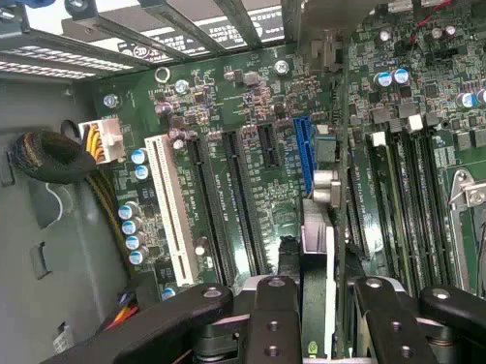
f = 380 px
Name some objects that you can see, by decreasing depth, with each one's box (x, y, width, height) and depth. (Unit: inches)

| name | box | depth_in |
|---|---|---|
| black memory slot | [367, 137, 33, 141] | 9.0 |
| black memory slot | [418, 130, 35, 155] | 9.0 |
| black memory slot | [222, 132, 47, 144] | 9.0 |
| black memory slot | [348, 163, 21, 95] | 8.9 |
| black memory slot | [401, 133, 35, 155] | 8.9 |
| black memory slot | [187, 137, 49, 150] | 8.9 |
| black memory slot | [258, 124, 22, 44] | 8.8 |
| white PCI slot | [145, 135, 52, 151] | 8.4 |
| white power connector | [78, 118, 47, 46] | 8.2 |

